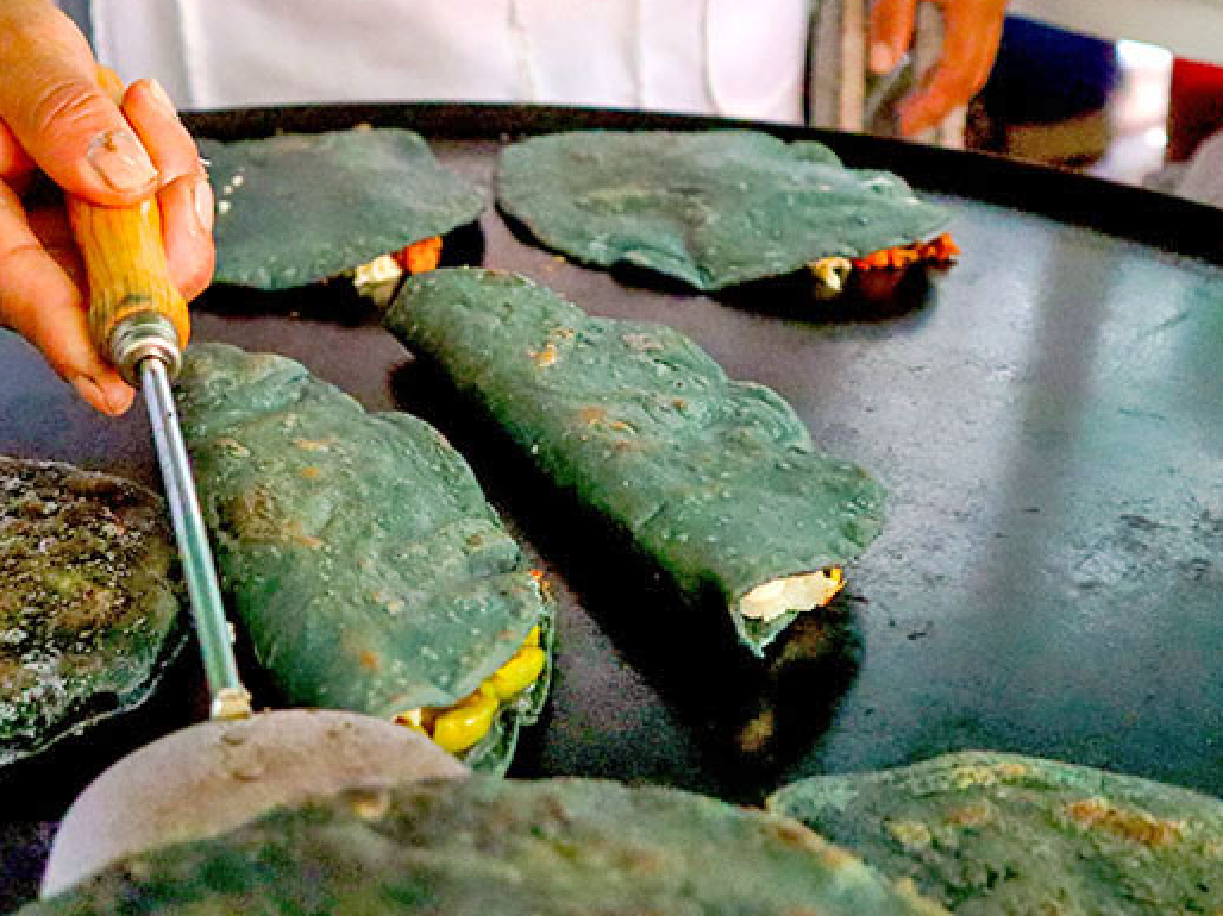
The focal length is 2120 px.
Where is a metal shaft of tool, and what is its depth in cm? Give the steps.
Position in the image: (193, 543)
Endpoints: (151, 353), (231, 714)
Apparent size = sqrt((231 - 151)**2 + (714 - 353)**2) = 370 px
Actual size ~ 9.7 cm
Depth = focal length * actual size / apparent size = 2120 * 9.7 / 370 = 55.6 cm
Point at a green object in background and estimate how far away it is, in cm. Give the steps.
Position in the image: (648, 436)
Endpoints: (405, 284), (843, 565)
Apparent size = sqrt((843 - 405)**2 + (565 - 284)**2) = 520 px
Actual size ~ 17.9 cm
Depth = focal length * actual size / apparent size = 2120 * 17.9 / 520 = 73.0 cm
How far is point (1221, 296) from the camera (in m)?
0.834
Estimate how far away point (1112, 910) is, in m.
0.547
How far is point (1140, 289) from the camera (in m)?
0.842
